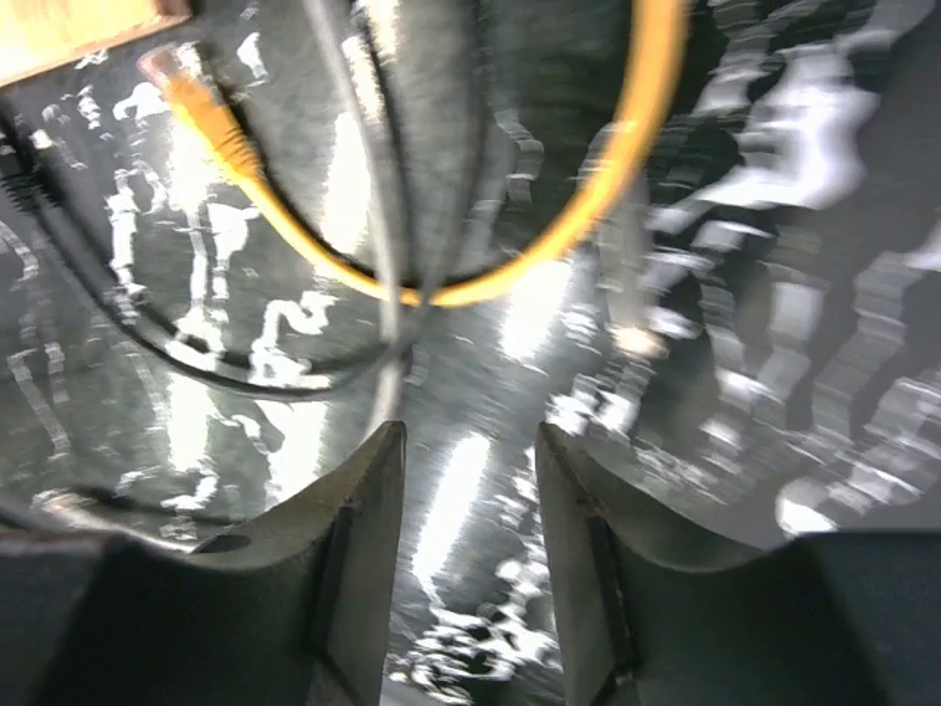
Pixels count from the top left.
**Question:** is the wooden board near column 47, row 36 more right than the gripper fingers
Answer in JSON.
**Answer:** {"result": false}

**Question:** how far forward along the approach axis is the wooden board relative to the finger tips
Measure in inches. Answer in JSON.
**Answer:** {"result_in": 4.5}

